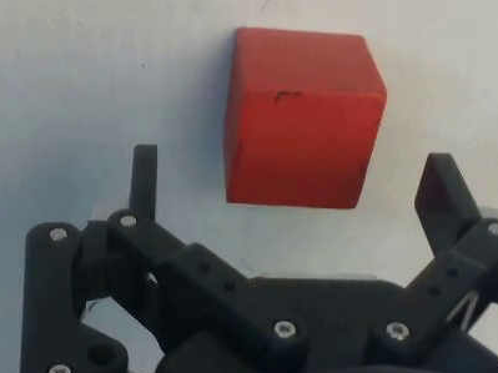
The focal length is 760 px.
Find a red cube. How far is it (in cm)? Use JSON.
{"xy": [306, 101], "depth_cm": 25.7}
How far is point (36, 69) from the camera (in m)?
0.303
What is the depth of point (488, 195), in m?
0.343
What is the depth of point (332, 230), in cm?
35.5
